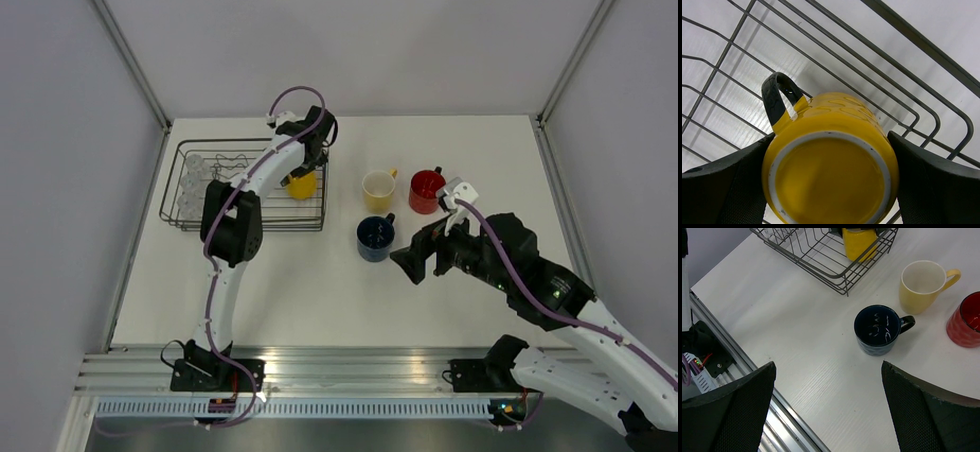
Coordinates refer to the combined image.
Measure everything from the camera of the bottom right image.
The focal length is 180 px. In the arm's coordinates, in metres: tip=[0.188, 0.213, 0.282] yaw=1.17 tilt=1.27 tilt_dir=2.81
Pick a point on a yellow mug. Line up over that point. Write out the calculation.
Yellow mug: at (858, 241)
Going straight down, the gripper lands at: (855, 397)
Offset right in the image ~ 0.036 m
Offset up in the image ~ 0.342 m
Image right, in the arm's axes = (cos(yaw), sin(yaw)) = (cos(1.17), sin(1.17)) = (0.390, 0.921)
Image up, in the arm's axes = (-sin(yaw), cos(yaw)) = (-0.921, 0.390)
Move = offset right * image right + offset up * image up = 0.036 * (0.390, 0.921) + 0.342 * (-0.921, 0.390) = (-0.301, 0.167) m
Goal = tip + move = (0.188, 0.213) + (-0.301, 0.167) = (-0.113, 0.380) m
Length of the move = sqrt((-0.301)**2 + 0.167**2) = 0.344 m
Lined up before moving (within 0.02 m)? 0.344 >= 0.02, so no
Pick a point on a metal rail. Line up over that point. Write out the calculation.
Metal rail: at (738, 363)
Going straight down, the gripper lands at: (855, 397)
Offset right in the image ~ -0.307 m
Offset up in the image ~ 0.095 m
Image right, in the arm's axes = (cos(yaw), sin(yaw)) = (cos(1.17), sin(1.17)) = (0.390, 0.921)
Image up, in the arm's axes = (-sin(yaw), cos(yaw)) = (-0.921, 0.390)
Move = offset right * image right + offset up * image up = -0.307 * (0.390, 0.921) + 0.095 * (-0.921, 0.390) = (-0.207, -0.246) m
Goal = tip + move = (0.188, 0.213) + (-0.207, -0.246) = (-0.019, -0.033) m
Length of the move = sqrt((-0.207)**2 + (-0.246)**2) = 0.322 m
Lined up before moving (within 0.02 m)? 0.322 >= 0.02, so no
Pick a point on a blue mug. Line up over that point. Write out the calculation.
Blue mug: at (878, 330)
Going straight down, the gripper lands at: (855, 397)
Offset right in the image ~ 0.062 m
Offset up in the image ~ 0.148 m
Image right, in the arm's axes = (cos(yaw), sin(yaw)) = (cos(1.17), sin(1.17)) = (0.390, 0.921)
Image up, in the arm's axes = (-sin(yaw), cos(yaw)) = (-0.921, 0.390)
Move = offset right * image right + offset up * image up = 0.062 * (0.390, 0.921) + 0.148 * (-0.921, 0.390) = (-0.112, 0.115) m
Goal = tip + move = (0.188, 0.213) + (-0.112, 0.115) = (0.076, 0.328) m
Length of the move = sqrt((-0.112)**2 + 0.115**2) = 0.161 m
Lined up before moving (within 0.02 m)? 0.161 >= 0.02, so no
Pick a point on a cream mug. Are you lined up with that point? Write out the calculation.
Cream mug: at (922, 284)
Going straight down, the gripper lands at: (855, 397)
Offset right in the image ~ 0.164 m
Offset up in the image ~ 0.224 m
Image right, in the arm's axes = (cos(yaw), sin(yaw)) = (cos(1.17), sin(1.17)) = (0.390, 0.921)
Image up, in the arm's axes = (-sin(yaw), cos(yaw)) = (-0.921, 0.390)
Move = offset right * image right + offset up * image up = 0.164 * (0.390, 0.921) + 0.224 * (-0.921, 0.390) = (-0.142, 0.238) m
Goal = tip + move = (0.188, 0.213) + (-0.142, 0.238) = (0.046, 0.451) m
Length of the move = sqrt((-0.142)**2 + 0.238**2) = 0.277 m
Lined up (within 0.02 m)? 0.277 >= 0.02, so no
